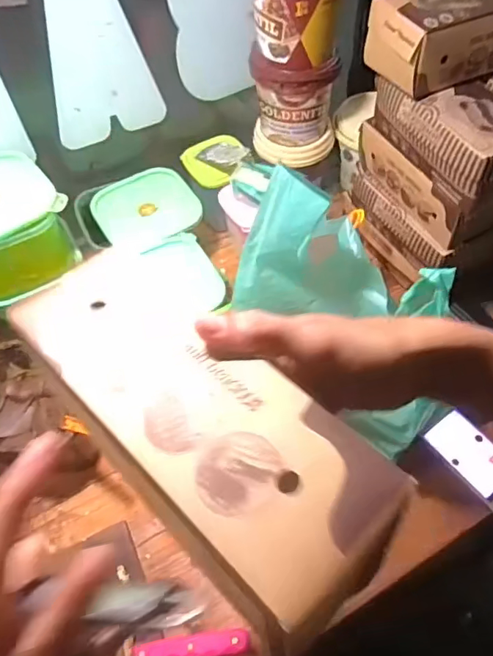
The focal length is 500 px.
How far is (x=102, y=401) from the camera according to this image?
21.8 cm

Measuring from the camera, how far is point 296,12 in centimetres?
62.7

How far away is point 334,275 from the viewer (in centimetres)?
48.7

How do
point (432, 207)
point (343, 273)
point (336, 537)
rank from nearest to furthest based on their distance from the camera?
1. point (336, 537)
2. point (343, 273)
3. point (432, 207)

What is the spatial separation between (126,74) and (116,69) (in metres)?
0.016

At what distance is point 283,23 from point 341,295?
39.5 cm

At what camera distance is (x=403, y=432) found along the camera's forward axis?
20.30 inches

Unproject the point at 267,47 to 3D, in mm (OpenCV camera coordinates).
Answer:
(30, -379, 684)

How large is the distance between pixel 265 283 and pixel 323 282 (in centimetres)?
5.8

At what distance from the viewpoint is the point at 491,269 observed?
2.355ft

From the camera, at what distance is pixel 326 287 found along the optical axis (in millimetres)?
489

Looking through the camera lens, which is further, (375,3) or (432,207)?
(432,207)

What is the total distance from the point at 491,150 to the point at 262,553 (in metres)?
0.489

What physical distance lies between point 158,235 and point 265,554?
0.648m

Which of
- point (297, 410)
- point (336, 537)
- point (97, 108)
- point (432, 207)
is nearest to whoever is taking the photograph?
point (336, 537)

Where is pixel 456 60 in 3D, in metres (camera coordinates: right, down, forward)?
(0.230, -0.291, 0.540)

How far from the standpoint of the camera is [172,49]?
2.394 feet

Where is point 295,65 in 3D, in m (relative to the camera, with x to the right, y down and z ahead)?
(0.068, -0.358, 0.688)

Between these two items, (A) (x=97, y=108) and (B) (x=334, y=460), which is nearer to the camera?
(B) (x=334, y=460)

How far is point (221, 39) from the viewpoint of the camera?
751mm

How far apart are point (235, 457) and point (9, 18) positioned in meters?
0.640

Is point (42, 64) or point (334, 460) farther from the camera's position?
point (42, 64)

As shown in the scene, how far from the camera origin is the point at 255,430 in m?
0.200
